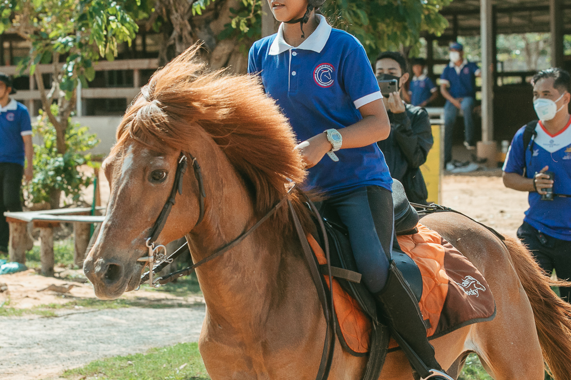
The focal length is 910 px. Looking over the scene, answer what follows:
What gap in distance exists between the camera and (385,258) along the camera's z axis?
348 centimetres

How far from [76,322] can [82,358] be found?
130 centimetres

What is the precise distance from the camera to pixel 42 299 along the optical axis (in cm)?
942

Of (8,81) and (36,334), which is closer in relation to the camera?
(36,334)

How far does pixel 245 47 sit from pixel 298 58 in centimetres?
721

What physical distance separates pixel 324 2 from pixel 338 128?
1.63 feet

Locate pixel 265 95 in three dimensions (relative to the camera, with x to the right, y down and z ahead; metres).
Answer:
(-0.07, -0.34, 3.32)

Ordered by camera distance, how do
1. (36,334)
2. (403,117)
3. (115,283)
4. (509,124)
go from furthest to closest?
(509,124), (36,334), (403,117), (115,283)

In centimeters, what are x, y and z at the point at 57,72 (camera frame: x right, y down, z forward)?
(-343, -178, 1369)

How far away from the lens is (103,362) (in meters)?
7.15

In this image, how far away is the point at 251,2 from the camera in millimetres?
8691

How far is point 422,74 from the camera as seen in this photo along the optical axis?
16342 mm

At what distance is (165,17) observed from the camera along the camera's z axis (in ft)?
38.2

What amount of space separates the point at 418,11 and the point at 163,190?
7810 millimetres

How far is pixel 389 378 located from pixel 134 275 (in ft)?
4.47

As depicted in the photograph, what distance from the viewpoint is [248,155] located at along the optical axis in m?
3.27

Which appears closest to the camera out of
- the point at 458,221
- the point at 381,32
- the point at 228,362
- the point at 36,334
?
the point at 228,362

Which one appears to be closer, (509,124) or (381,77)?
(381,77)

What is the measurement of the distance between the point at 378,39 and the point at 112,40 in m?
3.38

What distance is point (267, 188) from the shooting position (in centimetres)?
336

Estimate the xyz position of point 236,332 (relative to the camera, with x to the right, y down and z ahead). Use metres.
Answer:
(-0.17, 0.50, 3.26)

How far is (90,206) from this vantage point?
11664 millimetres

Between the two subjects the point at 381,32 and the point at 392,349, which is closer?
the point at 392,349
